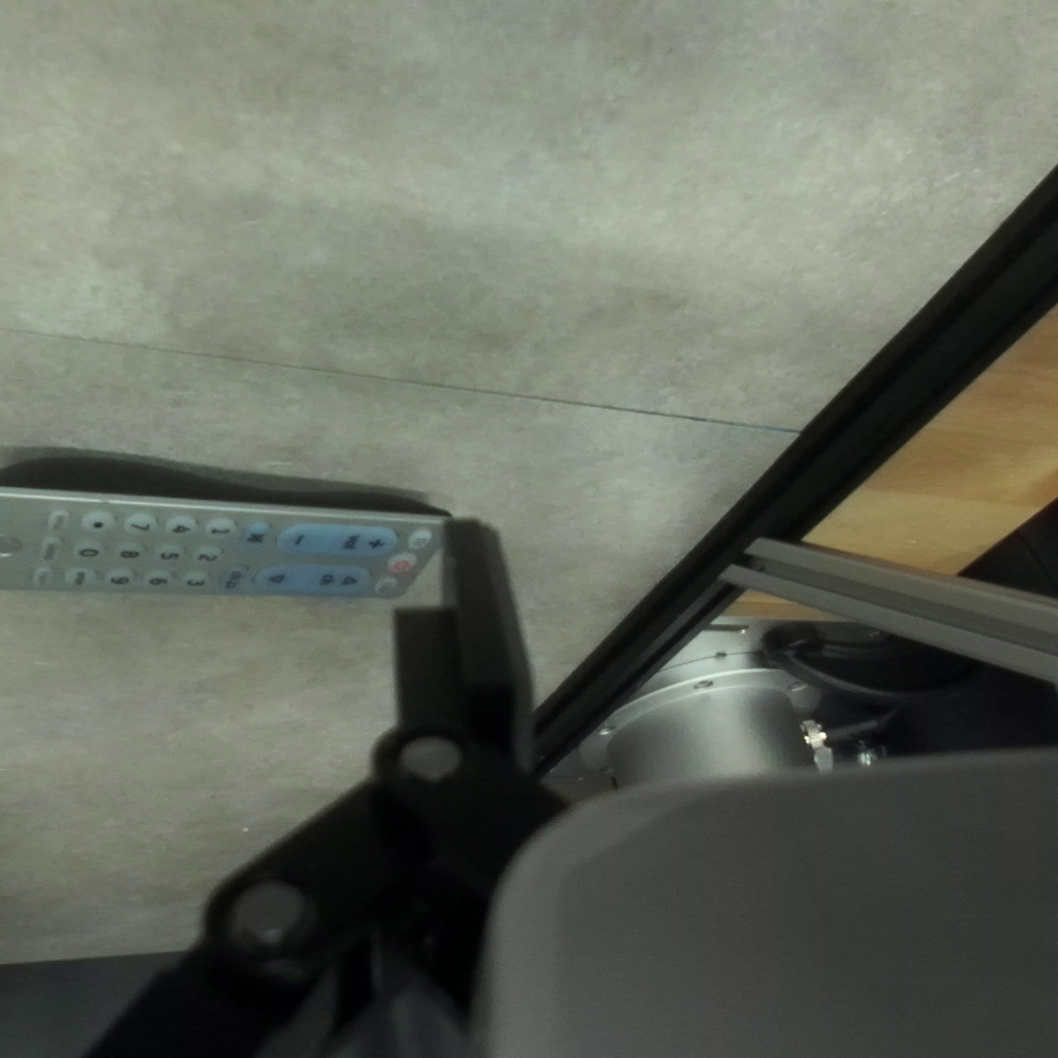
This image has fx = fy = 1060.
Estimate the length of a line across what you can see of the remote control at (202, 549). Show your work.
Actual span ≈ 3.9 cm
Edges: (201, 594), (205, 474)
Span in pixels = sqrt((205 - 201)^2 + (594 - 474)^2) = 120 px
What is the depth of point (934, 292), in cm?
31.9
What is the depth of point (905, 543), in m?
0.449
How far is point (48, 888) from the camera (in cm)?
63.2
